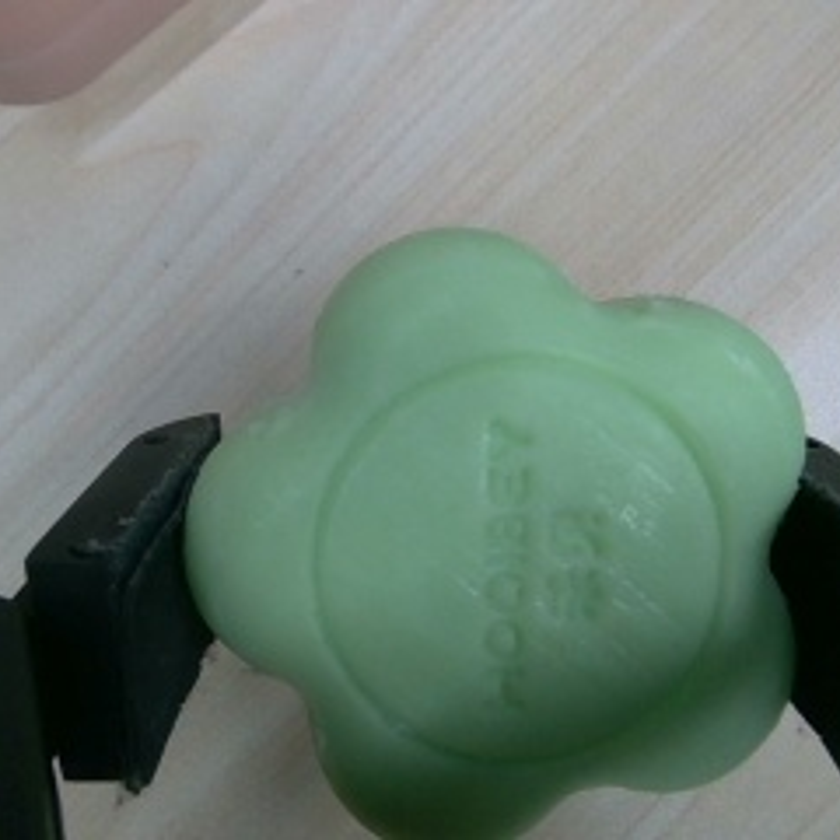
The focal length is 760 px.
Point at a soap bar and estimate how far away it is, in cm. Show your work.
Position in the image: (481, 523)
Edges: (191, 520), (764, 551)
Span in the image = √((764 − 191)² + (551 − 520)²) = 574 px
True span ≈ 5.8 cm
Distance = focal length × true span / span in the image = 760 × 5.8 / 574 = 7.7 cm
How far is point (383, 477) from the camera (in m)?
0.07
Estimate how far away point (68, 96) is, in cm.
14.6
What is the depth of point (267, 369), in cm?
14.4
